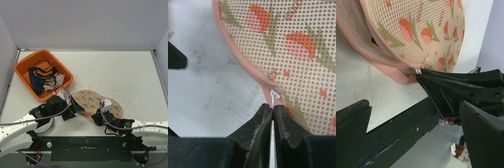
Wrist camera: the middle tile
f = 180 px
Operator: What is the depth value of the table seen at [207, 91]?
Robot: The table seen at [207, 91] sits about 255 millimetres away.
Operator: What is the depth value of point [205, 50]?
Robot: Point [205, 50] sits about 271 millimetres away.
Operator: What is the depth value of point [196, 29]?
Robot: Point [196, 29] sits about 290 millimetres away.
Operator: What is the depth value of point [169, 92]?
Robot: Point [169, 92] sits about 292 millimetres away.
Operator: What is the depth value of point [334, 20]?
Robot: Point [334, 20] sits about 128 millimetres away.
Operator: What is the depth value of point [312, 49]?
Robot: Point [312, 49] sits about 129 millimetres away.
